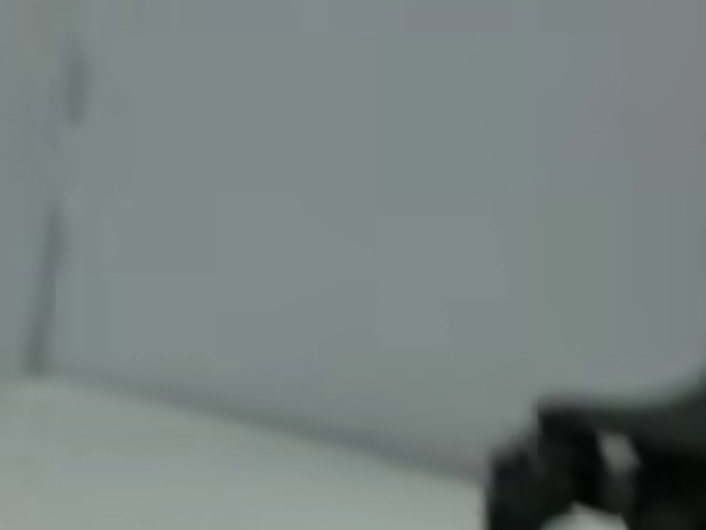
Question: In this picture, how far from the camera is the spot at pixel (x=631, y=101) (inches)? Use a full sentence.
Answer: The spot at pixel (x=631, y=101) appears at a camera distance of 34.1 in.

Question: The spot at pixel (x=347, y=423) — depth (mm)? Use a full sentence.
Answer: The distance between the lens and the spot at pixel (x=347, y=423) is 918 mm.

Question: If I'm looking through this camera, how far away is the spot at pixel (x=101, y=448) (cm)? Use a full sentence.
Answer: The z-distance from the camera to the spot at pixel (x=101, y=448) is 83.2 cm.

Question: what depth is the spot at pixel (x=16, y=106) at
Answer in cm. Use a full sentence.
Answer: Measured from the camera, the spot at pixel (x=16, y=106) is 85.0 cm away.

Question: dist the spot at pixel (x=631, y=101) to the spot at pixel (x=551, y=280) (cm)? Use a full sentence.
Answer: As the crow flies, the spot at pixel (x=631, y=101) to the spot at pixel (x=551, y=280) is 10.7 cm.

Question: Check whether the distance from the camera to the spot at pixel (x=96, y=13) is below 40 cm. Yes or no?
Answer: no

